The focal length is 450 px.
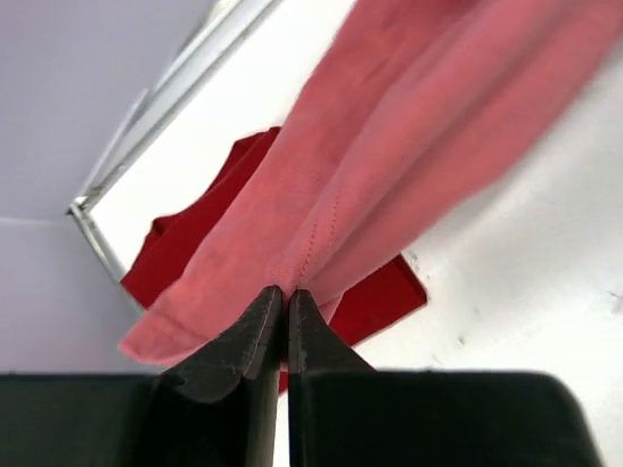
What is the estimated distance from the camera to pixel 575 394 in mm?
373

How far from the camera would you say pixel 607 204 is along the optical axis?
1.188ft

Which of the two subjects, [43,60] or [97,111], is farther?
[97,111]

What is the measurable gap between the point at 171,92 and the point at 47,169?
16.9 centimetres

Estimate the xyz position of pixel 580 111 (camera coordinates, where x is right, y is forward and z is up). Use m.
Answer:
(0.220, 0.368, 0.100)

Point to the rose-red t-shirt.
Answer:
(400, 136)

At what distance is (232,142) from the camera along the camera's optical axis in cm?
48.8

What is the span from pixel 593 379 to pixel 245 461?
403 mm

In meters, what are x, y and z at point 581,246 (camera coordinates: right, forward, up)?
(0.224, 0.369, -0.011)

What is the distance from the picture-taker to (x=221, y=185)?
1.462 feet

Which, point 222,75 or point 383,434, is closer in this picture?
point 383,434

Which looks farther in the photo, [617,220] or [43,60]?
[43,60]

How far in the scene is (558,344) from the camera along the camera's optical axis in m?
0.377

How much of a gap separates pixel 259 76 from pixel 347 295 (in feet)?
0.817

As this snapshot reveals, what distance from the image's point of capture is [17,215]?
1.772 feet

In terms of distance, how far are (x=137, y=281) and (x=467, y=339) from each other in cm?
35.7

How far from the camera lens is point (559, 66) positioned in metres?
0.278

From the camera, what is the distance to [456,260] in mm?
406
